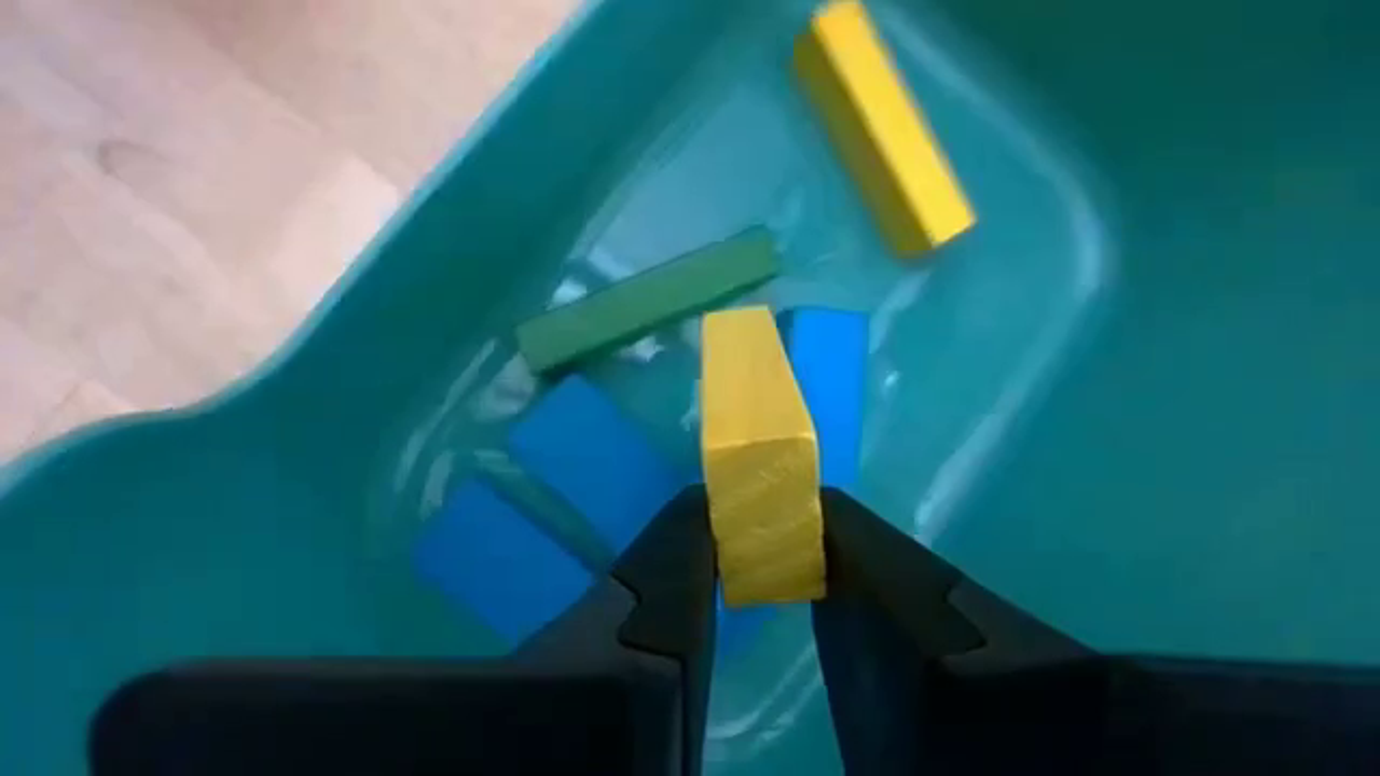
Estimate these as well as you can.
Of the yellow block at (760, 466) and the green block at (645, 300), which has the smaller depth?
The yellow block.

How broad is the green block at (645, 300)?
About 1.6 centimeters.

Work out how long the green block at (645, 300) is.
About 7.6 centimeters.

Judging from the image, how far is the yellow block at (760, 466) from the green block at (645, 300)?
About 11.6 centimeters.

